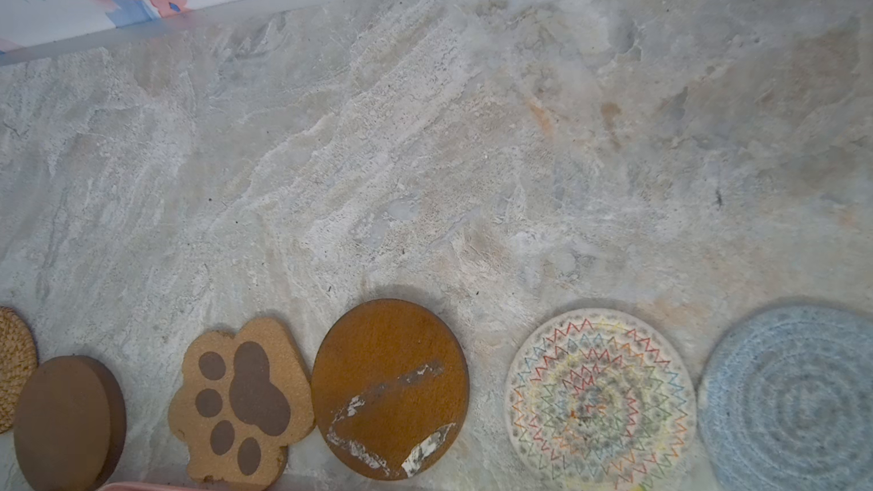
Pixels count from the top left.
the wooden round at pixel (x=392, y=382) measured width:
11.0 cm.
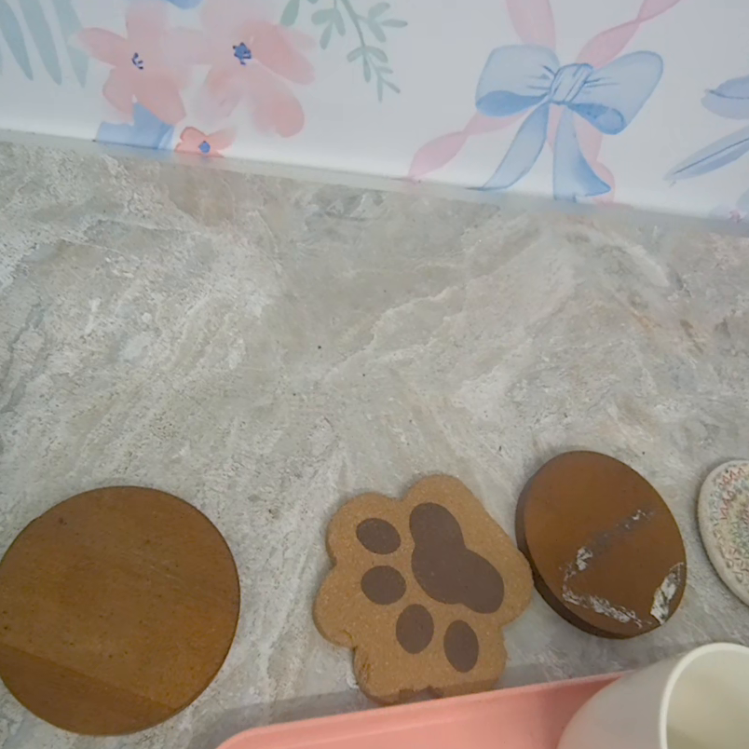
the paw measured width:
12.0 cm.
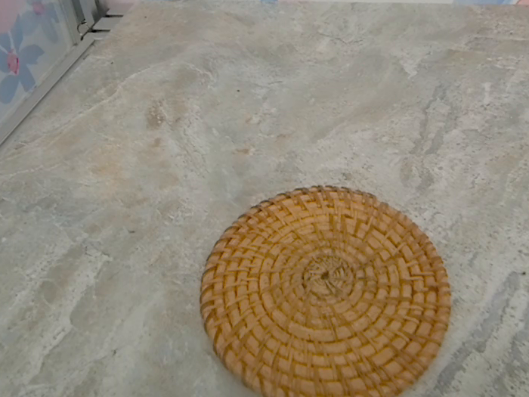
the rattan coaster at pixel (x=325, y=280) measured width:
10.1 cm.
